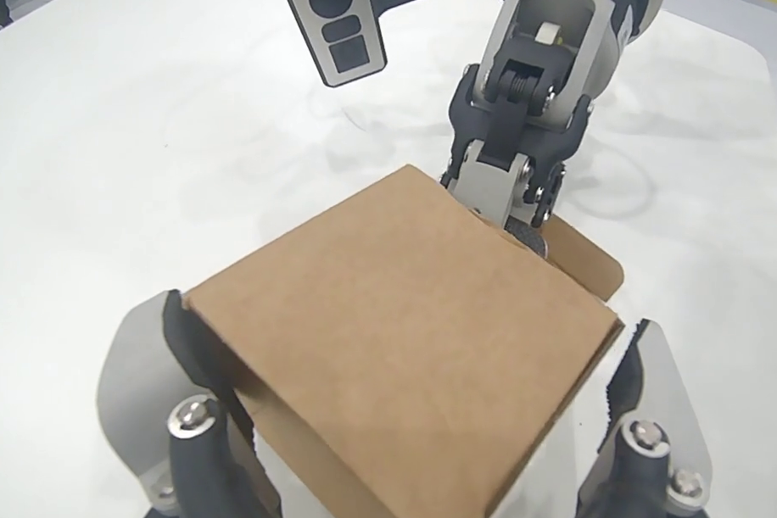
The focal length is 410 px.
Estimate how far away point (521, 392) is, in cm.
9.7
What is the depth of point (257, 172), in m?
0.231
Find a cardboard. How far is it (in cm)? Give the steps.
Pixel: (411, 352)
Endpoints: (247, 256), (529, 456)
Span in pixels = √((529 - 247)² + (456 - 256)²) = 346 px
Physical span ≈ 8.4 cm
Depth = focal length × physical span / span in pixels = 410 × 8.4 / 346 = 10.0 cm
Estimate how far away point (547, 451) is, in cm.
17.0
